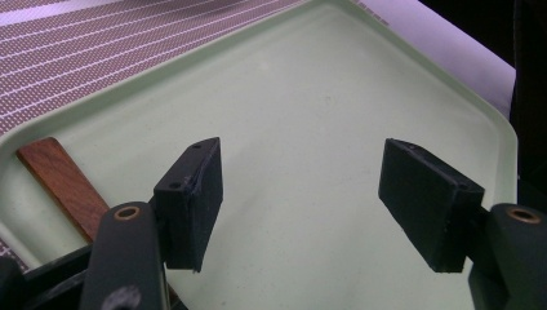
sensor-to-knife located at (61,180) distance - 12.4 cm
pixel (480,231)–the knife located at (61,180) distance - 15.7 cm
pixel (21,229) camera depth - 11.3 cm
